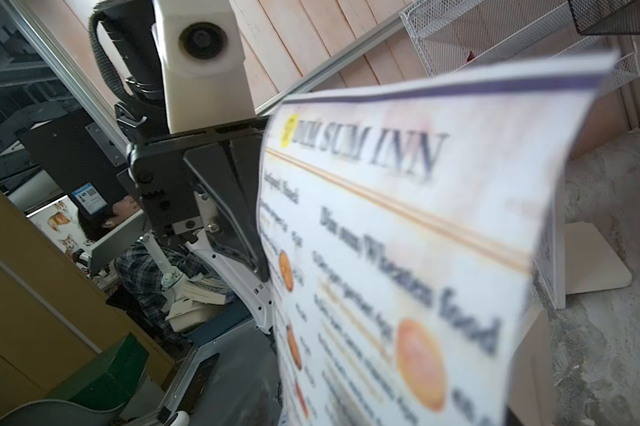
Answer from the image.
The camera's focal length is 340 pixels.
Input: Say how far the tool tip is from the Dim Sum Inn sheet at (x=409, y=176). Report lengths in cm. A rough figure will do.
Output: 6 cm
